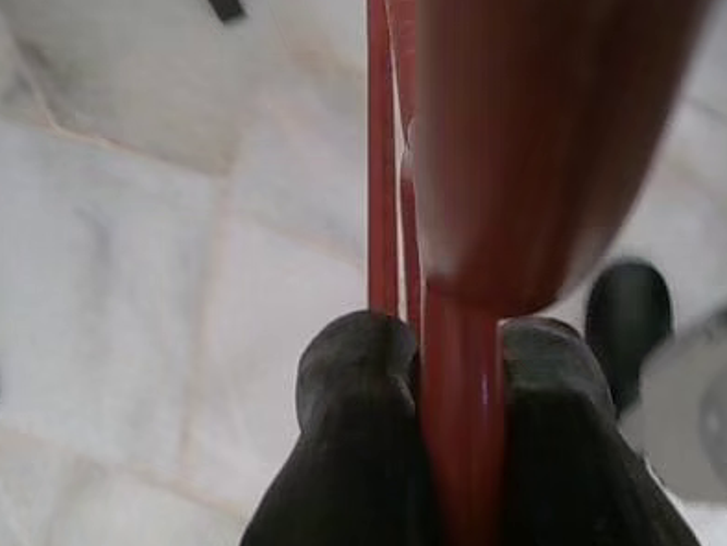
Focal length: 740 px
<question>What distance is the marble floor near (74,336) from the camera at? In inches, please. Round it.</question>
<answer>26 in</answer>
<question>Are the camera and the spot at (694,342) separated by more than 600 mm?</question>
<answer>No</answer>
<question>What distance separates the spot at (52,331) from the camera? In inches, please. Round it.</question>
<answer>26 in</answer>
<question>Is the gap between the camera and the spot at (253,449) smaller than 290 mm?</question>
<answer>No</answer>
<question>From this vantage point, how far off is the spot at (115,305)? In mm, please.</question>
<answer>659 mm</answer>
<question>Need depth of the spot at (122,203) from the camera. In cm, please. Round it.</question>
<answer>65 cm</answer>
